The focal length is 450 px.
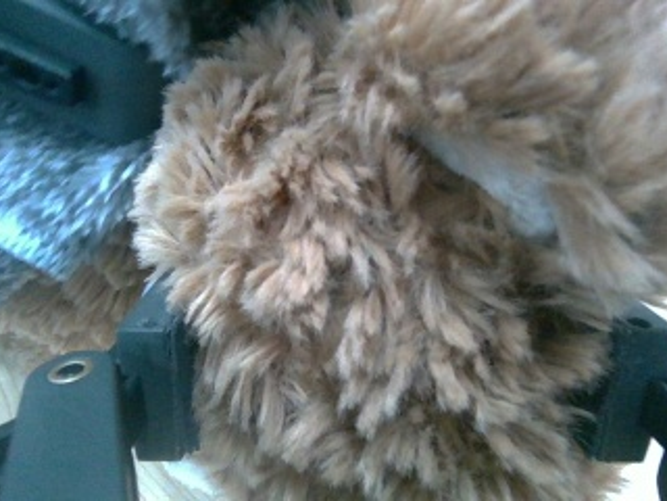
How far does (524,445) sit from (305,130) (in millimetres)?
64

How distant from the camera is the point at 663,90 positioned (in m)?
0.059

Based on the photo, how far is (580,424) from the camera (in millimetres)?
79

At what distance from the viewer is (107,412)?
0.061 m

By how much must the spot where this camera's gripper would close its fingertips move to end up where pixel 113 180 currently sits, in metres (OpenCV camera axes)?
(-0.066, -0.025, 0.005)

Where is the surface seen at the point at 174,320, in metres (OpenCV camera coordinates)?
(-0.028, 0.012, 0.078)

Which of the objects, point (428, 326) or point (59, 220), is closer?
point (428, 326)

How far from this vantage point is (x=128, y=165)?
117 millimetres

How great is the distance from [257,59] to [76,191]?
70 millimetres

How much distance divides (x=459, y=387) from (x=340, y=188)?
0.037m

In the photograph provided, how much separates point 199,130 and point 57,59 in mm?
56

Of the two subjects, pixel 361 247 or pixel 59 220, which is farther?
pixel 59 220

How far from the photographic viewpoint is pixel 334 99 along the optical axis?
0.071m

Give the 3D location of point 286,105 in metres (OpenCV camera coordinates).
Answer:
(-0.008, -0.024, 0.074)

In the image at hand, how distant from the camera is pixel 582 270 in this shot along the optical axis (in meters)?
0.065

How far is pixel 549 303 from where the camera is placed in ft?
0.235

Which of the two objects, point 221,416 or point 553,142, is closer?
point 553,142

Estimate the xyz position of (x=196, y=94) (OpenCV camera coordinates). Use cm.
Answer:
(-2.4, -2.7, 7.9)

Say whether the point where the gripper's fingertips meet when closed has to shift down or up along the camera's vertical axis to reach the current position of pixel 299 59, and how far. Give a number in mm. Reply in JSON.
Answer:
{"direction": "up", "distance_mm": 37}

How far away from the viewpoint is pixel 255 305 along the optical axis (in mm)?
73

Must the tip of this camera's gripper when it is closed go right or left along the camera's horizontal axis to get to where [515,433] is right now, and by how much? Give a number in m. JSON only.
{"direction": "right", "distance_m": 0.022}

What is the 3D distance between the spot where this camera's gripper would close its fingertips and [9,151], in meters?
0.099

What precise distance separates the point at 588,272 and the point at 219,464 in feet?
0.235

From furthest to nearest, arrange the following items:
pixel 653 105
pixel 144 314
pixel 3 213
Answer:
pixel 3 213 → pixel 144 314 → pixel 653 105

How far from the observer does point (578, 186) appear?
0.202ft

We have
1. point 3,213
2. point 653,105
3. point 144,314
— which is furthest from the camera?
point 3,213

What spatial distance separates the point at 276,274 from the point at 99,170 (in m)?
0.073
